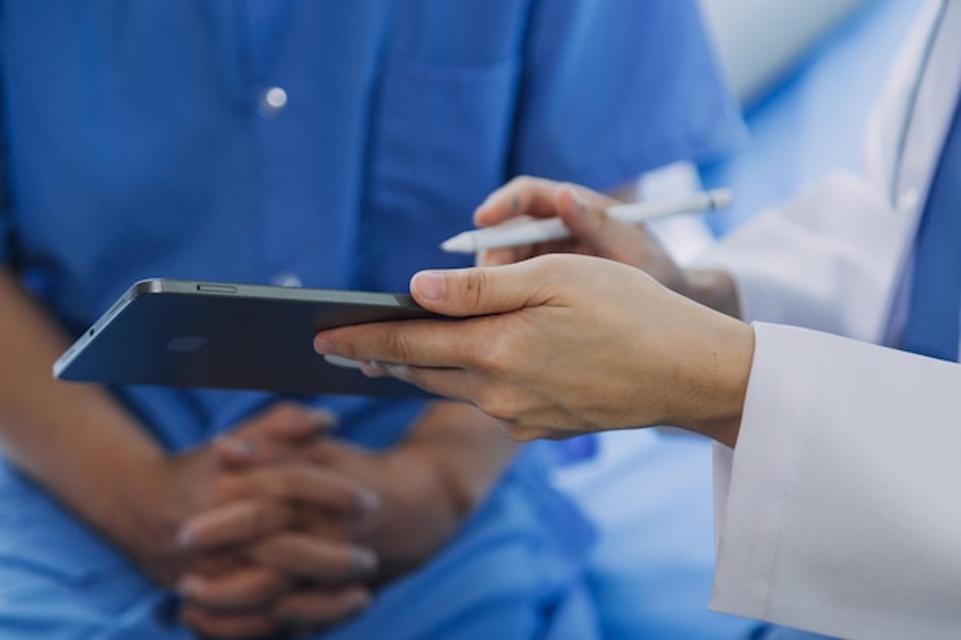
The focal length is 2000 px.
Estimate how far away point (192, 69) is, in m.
1.095
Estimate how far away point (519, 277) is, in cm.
80.9
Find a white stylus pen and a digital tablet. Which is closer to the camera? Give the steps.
White stylus pen: pixel (558, 229), depth ~ 98.0 cm
Digital tablet: pixel (232, 338), depth ~ 86.7 cm
Comparison: 86.7 < 98.0
Closer: digital tablet
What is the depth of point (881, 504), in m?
0.849
